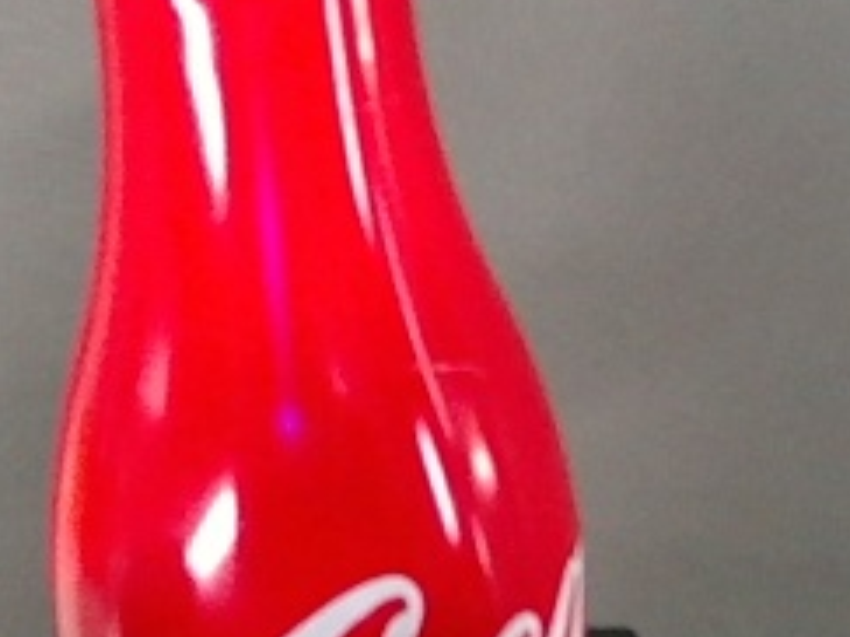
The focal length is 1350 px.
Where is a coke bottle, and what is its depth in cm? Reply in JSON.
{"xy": [313, 498], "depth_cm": 10.9}
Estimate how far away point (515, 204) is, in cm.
25.3
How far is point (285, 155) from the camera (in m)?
0.108
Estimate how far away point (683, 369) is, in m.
0.261
